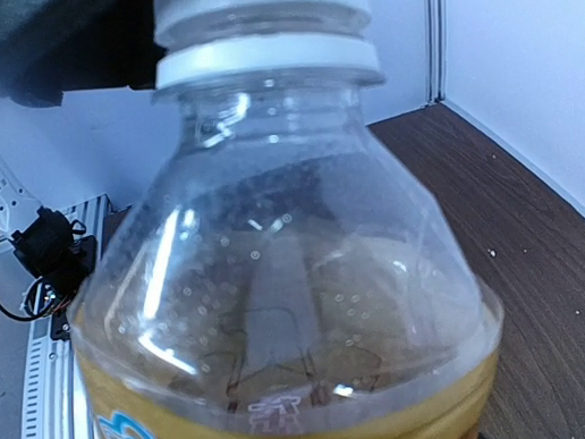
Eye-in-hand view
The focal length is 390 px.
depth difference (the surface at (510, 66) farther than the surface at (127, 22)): 44.2 cm
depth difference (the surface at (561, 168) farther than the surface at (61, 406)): 11.6 cm
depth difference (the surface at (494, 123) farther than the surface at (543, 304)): 24.7 cm
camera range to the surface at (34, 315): 48.8 cm
